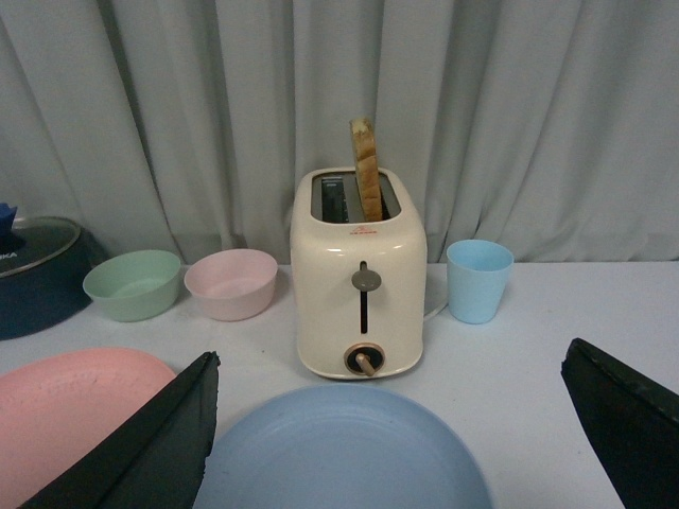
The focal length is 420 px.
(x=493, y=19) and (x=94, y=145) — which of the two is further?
(x=94, y=145)

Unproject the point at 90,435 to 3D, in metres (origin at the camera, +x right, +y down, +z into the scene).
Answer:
(-0.224, 0.158, 0.377)

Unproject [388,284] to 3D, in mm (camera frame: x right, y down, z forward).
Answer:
(43, 22, 370)

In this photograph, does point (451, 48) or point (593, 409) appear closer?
point (593, 409)

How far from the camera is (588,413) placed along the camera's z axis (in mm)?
91

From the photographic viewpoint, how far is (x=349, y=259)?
35.9cm

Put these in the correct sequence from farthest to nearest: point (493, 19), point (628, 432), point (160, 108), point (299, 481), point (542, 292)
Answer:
point (542, 292) → point (160, 108) → point (493, 19) → point (299, 481) → point (628, 432)

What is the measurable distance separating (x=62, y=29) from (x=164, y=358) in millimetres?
369

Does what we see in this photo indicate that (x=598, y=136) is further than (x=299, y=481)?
Yes

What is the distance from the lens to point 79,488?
0.202ft

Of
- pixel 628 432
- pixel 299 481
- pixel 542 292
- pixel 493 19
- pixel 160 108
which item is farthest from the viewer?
pixel 542 292

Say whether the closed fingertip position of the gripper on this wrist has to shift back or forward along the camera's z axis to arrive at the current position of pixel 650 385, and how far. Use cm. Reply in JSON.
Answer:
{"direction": "back", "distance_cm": 2.1}

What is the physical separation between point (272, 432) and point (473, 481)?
17.1 cm

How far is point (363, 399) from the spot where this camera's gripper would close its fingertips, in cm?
30.6

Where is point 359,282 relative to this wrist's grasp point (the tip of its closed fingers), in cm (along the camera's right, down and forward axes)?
(0.8, -0.4, 24.2)

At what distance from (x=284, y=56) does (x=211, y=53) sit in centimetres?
8.4

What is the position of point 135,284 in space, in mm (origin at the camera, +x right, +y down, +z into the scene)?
(-284, 35, 583)

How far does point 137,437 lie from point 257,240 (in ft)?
1.75

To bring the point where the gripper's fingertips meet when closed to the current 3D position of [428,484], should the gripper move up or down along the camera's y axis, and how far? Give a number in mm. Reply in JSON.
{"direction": "down", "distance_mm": 153}

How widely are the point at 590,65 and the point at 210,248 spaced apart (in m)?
0.53

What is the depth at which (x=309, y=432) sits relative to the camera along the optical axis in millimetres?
375

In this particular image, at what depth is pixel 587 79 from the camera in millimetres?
469

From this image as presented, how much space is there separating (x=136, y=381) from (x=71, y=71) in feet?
1.14

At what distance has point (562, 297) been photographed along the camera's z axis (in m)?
0.55

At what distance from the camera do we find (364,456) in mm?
353

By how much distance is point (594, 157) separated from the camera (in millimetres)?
520

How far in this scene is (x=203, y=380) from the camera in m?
0.09
